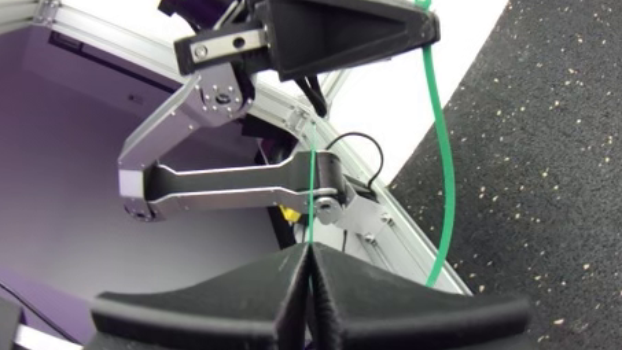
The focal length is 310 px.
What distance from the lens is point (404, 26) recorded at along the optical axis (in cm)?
10.1

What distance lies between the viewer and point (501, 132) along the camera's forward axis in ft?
1.133

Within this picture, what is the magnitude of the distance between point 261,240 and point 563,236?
2011 mm

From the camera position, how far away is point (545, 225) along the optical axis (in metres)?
0.263

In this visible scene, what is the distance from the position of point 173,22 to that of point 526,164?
0.714 metres

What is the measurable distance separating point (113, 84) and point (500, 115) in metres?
2.871

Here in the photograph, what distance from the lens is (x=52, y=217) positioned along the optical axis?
1.154 meters

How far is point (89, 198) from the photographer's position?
56.92 inches

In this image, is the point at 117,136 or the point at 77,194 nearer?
the point at 77,194

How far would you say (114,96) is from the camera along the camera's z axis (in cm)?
233.9

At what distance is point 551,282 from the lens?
9.30 inches

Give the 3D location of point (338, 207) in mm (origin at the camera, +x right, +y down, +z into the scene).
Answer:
(34, 41, 389)

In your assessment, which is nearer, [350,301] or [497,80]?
[350,301]

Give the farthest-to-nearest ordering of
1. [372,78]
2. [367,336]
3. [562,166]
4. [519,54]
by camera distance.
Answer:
[372,78]
[519,54]
[562,166]
[367,336]

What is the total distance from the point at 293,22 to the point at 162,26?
24.25 inches

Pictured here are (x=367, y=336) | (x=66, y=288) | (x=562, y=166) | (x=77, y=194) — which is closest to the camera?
(x=367, y=336)

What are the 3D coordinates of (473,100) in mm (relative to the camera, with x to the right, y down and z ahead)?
(233, -106, 398)

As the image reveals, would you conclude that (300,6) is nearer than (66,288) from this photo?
Yes

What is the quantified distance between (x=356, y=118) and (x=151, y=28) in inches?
19.92

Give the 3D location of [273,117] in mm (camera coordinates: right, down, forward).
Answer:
(-91, -141, 754)

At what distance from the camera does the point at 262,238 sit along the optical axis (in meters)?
2.165

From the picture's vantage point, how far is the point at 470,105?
1.315 feet

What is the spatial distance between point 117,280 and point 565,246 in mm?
1530
